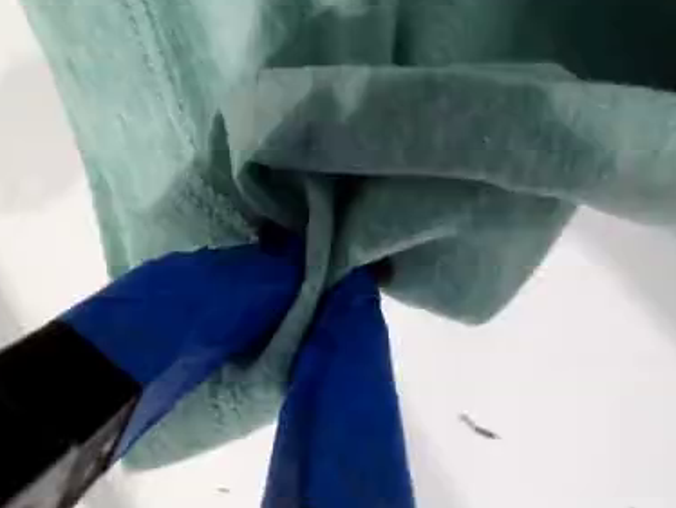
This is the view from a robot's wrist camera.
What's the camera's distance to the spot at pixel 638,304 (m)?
0.194 m
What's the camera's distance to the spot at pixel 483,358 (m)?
0.222 m
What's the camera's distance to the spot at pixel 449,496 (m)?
0.250 m
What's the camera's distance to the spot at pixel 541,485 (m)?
0.230 m
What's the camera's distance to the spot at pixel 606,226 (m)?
0.188 m
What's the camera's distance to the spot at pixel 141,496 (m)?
0.360 m
